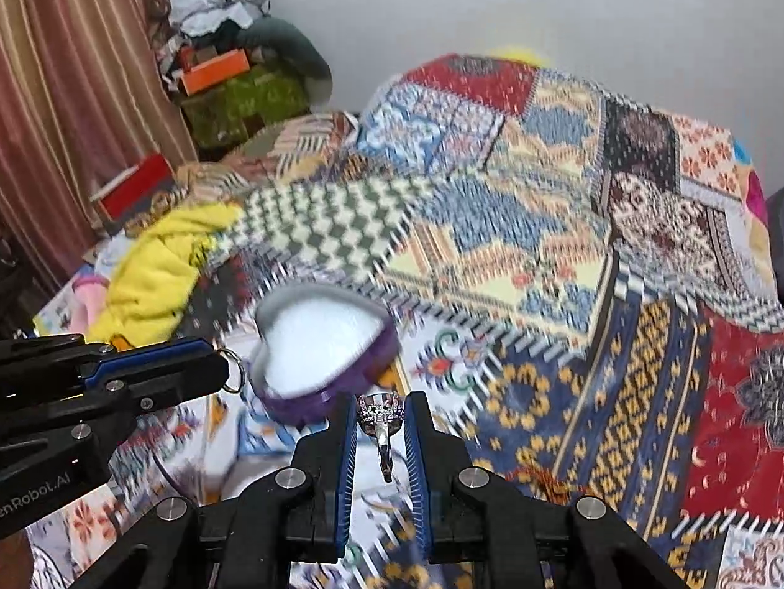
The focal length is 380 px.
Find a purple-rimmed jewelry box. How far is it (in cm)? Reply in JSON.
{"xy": [304, 408], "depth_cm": 22.4}
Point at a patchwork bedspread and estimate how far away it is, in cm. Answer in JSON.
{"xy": [563, 245], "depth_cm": 27.7}
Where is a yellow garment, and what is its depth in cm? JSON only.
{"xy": [153, 282], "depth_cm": 48.0}
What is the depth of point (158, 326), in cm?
45.0
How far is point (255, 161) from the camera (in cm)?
103.1
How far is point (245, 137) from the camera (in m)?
1.454
